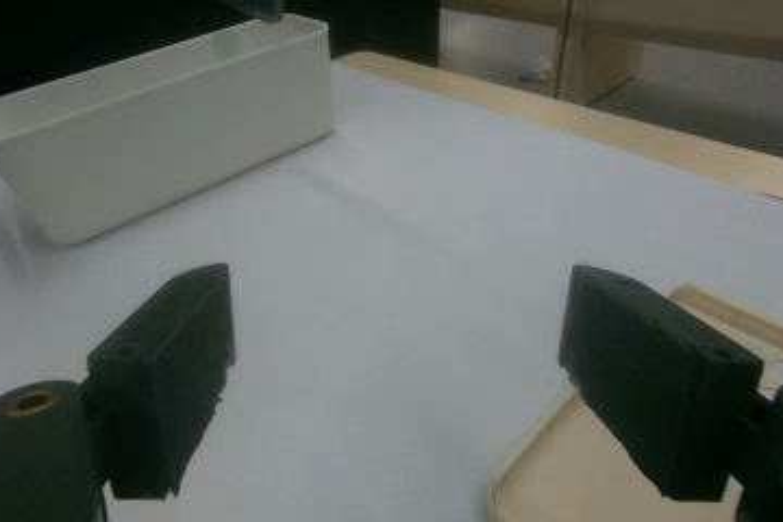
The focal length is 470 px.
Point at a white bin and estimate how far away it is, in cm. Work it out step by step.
Location: (112, 140)
Edges: (4, 180), (329, 81)
Apparent size = √((329 − 4)² + (180 − 81)²) = 340 px
Physical size ≈ 25.8 cm
Distance = focal length × physical size ÷ apparent size = 470 × 25.8 ÷ 340 = 35.7 cm
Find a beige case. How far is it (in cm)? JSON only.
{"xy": [566, 479], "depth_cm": 19.2}
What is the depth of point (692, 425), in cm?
6.6
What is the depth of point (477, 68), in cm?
233.5
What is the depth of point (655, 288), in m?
0.265
